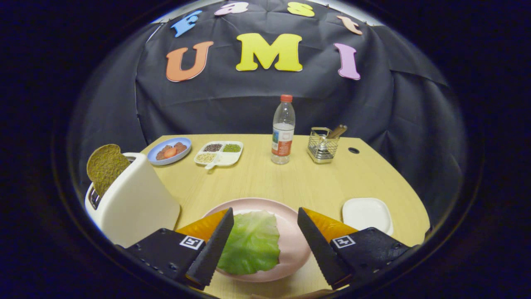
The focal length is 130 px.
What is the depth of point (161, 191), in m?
0.17
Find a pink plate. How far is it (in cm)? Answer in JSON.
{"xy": [293, 247], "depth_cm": 17.3}
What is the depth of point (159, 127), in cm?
63.0
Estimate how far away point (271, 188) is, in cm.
33.1
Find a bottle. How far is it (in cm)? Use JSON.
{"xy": [284, 113], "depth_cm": 34.4}
